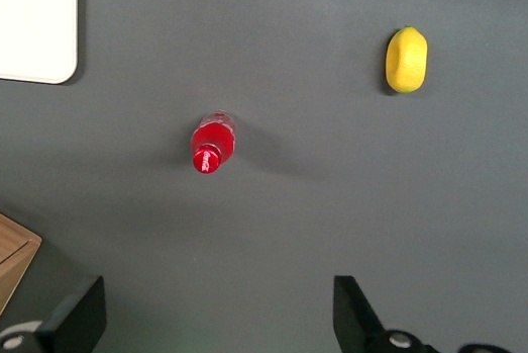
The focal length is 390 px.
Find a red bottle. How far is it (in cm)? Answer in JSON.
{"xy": [215, 135], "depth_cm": 43.9}
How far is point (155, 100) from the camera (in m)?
0.567
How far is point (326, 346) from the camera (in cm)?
65.9
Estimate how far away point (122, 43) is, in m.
0.550
